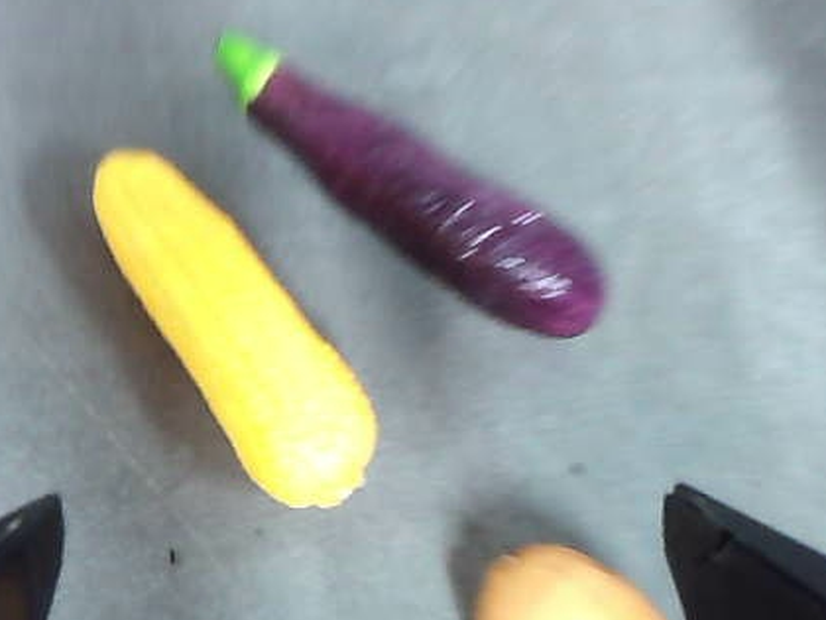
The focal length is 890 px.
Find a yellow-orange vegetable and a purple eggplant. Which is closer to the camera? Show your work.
Yellow-orange vegetable: pixel (294, 410), depth ≈ 27.2 cm
Purple eggplant: pixel (467, 229), depth ≈ 30.7 cm
Depths: 27.2 < 30.7
Closer: yellow-orange vegetable
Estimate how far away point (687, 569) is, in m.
0.125
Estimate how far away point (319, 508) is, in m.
0.305
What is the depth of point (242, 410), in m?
0.274
